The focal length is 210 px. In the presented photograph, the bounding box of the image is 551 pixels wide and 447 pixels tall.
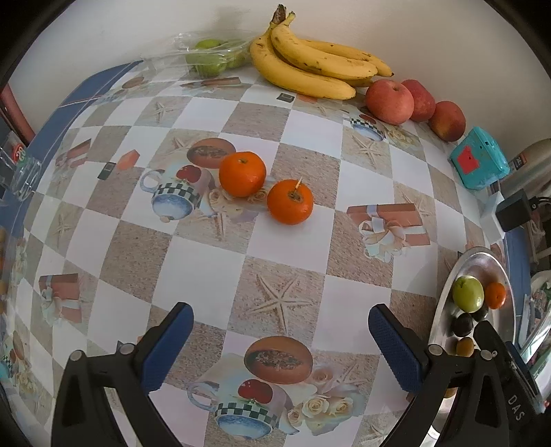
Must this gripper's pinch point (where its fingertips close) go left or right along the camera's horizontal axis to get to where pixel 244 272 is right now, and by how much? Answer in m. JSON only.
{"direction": "left", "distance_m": 0.027}

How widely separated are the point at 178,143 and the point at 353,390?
0.980 feet

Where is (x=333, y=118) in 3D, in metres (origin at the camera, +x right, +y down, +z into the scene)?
(0.070, -0.158, 0.229)

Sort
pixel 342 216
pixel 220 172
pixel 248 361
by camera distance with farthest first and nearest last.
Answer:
pixel 342 216 > pixel 220 172 > pixel 248 361

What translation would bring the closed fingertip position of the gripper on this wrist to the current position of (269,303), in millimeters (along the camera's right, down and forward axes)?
(-7, 12, 28)

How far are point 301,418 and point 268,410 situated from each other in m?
0.029

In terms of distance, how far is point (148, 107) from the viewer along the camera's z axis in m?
0.209

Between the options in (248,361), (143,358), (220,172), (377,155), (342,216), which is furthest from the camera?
(377,155)

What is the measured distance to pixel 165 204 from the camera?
175mm

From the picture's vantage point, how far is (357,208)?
19.2 cm

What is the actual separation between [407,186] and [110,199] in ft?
1.097

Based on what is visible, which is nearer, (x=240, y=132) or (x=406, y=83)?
(x=240, y=132)

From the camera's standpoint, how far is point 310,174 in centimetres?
19.8

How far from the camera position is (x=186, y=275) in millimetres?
158

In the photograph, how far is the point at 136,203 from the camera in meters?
0.172

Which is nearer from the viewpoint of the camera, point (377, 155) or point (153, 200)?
point (153, 200)

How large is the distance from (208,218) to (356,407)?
21.4 cm

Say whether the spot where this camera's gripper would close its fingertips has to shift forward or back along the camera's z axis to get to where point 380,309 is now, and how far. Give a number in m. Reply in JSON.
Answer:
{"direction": "back", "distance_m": 0.034}

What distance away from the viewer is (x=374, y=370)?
5.82 inches

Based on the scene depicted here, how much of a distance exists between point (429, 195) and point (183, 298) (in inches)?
11.44

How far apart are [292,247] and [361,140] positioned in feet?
0.533

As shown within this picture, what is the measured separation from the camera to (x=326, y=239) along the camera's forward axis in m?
0.180

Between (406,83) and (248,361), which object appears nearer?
(248,361)

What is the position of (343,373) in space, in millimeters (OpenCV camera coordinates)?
(54, 109, 146)

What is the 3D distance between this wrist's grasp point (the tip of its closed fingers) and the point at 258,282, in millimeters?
36

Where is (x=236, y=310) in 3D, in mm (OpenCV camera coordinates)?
(-32, 52, 154)

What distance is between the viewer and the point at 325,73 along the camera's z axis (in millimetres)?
212
